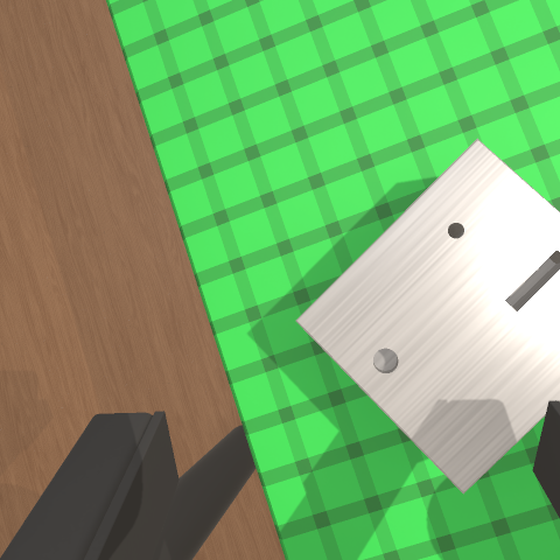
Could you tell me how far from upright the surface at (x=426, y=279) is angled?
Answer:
roughly 90 degrees
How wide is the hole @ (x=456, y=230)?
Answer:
roughly 0.005 m
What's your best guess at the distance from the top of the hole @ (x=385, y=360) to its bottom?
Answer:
roughly 0.006 m
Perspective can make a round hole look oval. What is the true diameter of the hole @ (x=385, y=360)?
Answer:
roughly 0.007 m
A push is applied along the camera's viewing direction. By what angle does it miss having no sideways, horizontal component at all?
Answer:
roughly 12 degrees
